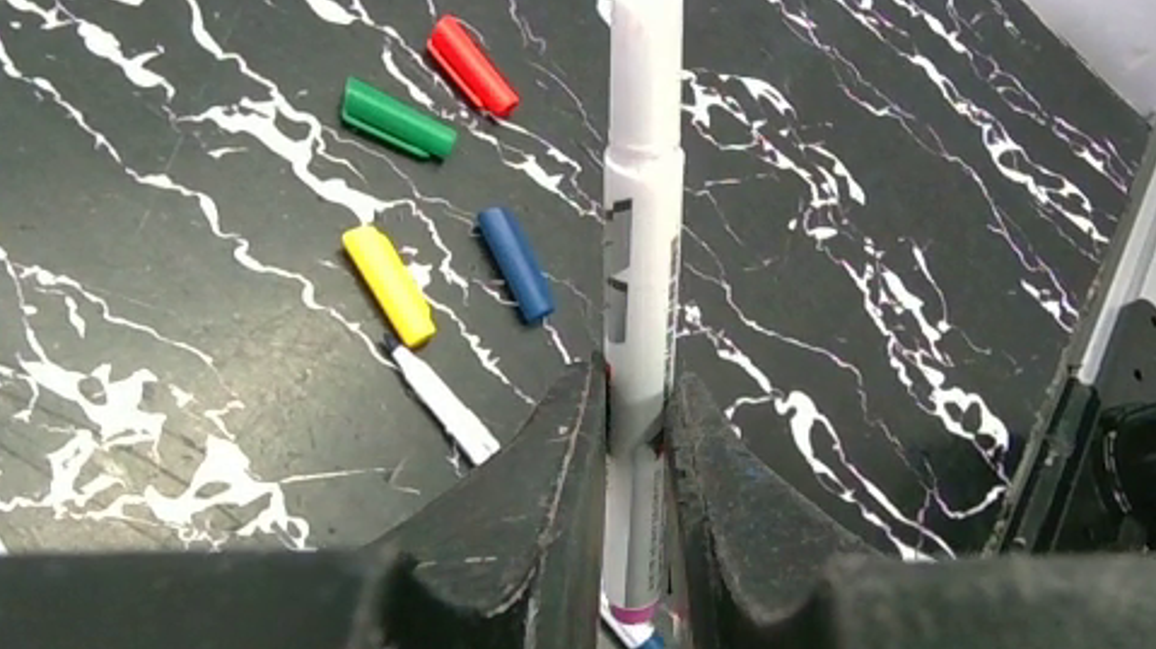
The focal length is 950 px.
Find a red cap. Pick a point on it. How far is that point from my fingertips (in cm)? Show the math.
Where the fingertips would meet: pixel (634, 396), depth ≈ 14.9 cm
Red cap: pixel (469, 66), depth ≈ 35.1 cm
Ahead = object depth − fingertip depth = 35.1 − 14.9 = 20.2 cm
Right of the fingertips ≈ -6.4 cm
Down from the fingertips ≈ -9.7 cm
Straight-line distance = √(ahead² + right² + down²) = √(20.2² + (-6.4)² + (-9.7)²) = 23.3 cm
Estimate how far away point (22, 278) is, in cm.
26.5
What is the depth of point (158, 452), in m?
0.26
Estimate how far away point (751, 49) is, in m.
0.44
